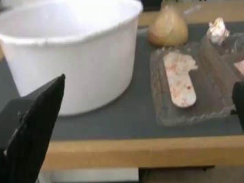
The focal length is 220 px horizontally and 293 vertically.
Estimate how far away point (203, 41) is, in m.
0.426
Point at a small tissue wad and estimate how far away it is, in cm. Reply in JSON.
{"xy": [217, 30], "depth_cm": 47.2}
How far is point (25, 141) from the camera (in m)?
0.085
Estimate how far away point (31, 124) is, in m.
0.089
